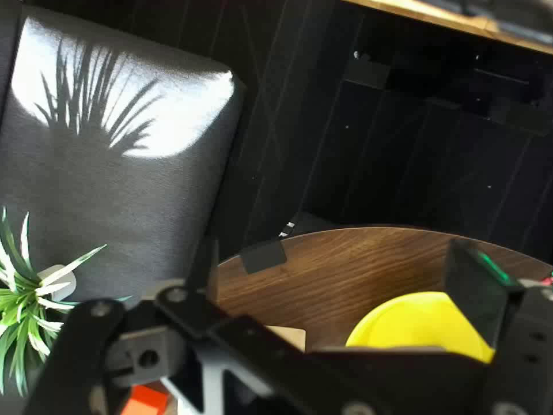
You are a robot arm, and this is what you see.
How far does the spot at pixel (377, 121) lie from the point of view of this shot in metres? roughly 1.4 meters
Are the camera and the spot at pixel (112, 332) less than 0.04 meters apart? no
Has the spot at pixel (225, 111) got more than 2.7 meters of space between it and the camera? no
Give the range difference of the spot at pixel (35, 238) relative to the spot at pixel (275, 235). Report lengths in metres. roughly -0.3 meters
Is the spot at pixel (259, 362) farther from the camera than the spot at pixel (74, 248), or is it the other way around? the spot at pixel (74, 248)
